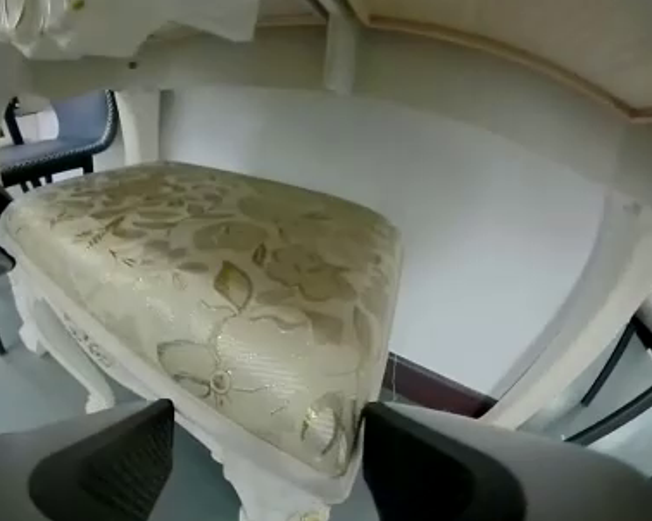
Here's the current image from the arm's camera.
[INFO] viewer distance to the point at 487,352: 17.7 inches
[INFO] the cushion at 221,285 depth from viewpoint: 4.2 inches
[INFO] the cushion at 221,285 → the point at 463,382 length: 22.0 inches
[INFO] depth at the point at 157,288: 3.8 inches
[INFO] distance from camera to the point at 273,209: 6.7 inches
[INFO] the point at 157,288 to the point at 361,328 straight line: 3.7 inches
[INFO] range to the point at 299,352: 3.8 inches
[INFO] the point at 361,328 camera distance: 4.5 inches
